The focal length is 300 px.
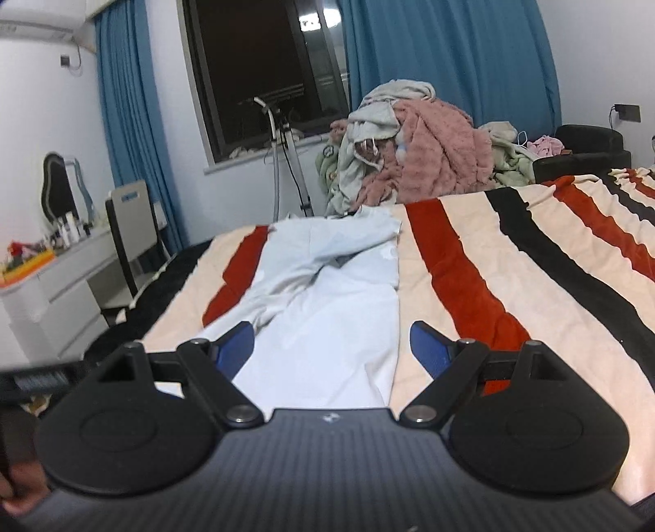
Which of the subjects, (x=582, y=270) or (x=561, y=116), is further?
(x=561, y=116)

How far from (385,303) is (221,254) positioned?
17.72 inches

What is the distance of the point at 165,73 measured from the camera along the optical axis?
1.543 metres

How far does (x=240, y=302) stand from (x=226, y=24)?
1.994m

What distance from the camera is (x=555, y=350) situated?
0.246m

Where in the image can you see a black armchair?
(590, 147)

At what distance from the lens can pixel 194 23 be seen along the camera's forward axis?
4.847ft

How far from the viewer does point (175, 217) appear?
1830 millimetres

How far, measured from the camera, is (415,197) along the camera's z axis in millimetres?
1143

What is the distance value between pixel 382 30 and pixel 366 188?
101.0 cm

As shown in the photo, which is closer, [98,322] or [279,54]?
[98,322]

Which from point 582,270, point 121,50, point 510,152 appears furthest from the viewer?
point 121,50

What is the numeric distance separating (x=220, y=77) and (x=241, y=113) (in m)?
0.304

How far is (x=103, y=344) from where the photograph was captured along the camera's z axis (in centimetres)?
38.2

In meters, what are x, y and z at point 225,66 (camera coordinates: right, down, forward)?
(-0.704, -1.223, 1.632)

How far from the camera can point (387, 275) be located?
44.5 centimetres

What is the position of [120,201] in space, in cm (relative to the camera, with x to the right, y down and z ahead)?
(-96.1, -23.3, 112.5)

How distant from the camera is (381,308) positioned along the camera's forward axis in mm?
369
